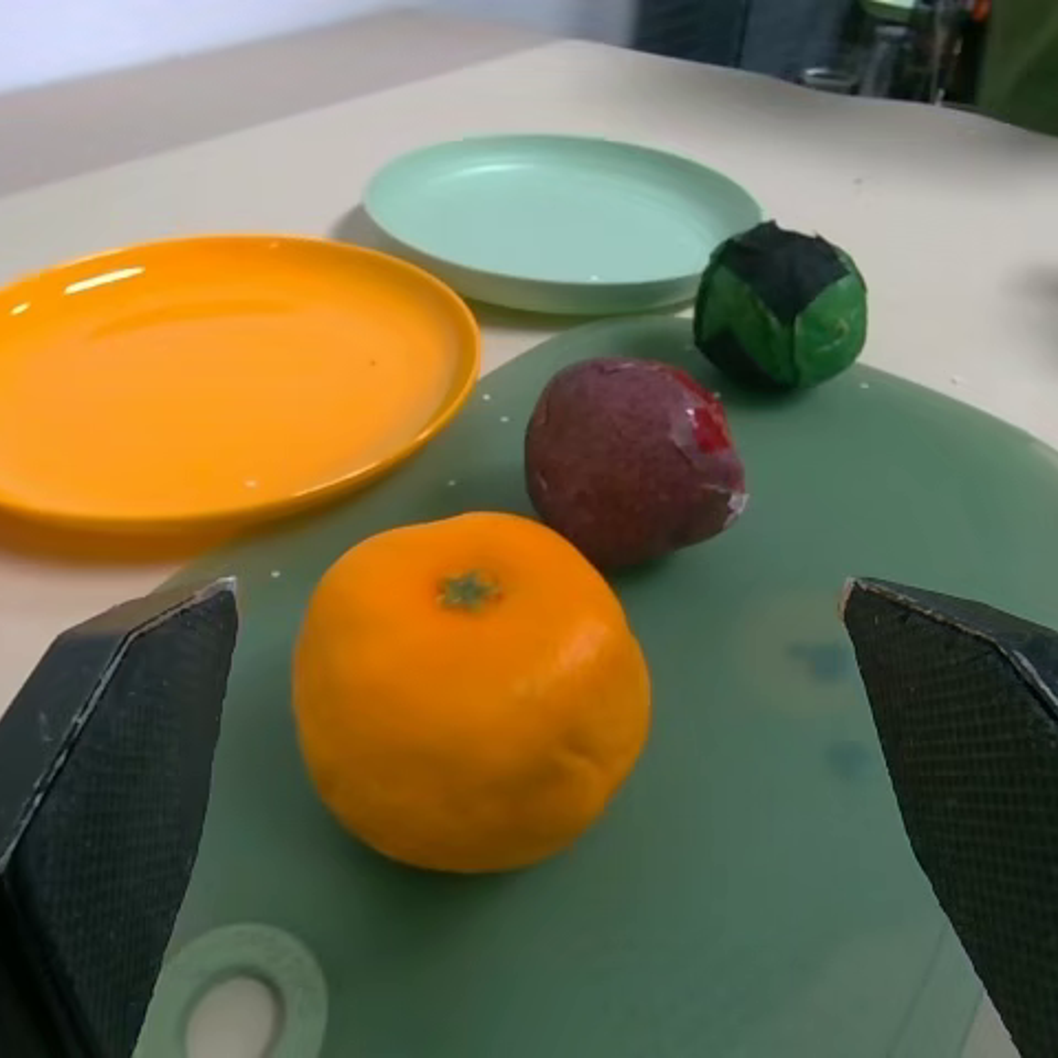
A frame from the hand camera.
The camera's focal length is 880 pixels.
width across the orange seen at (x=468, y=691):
6.5cm
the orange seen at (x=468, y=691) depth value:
14.6cm
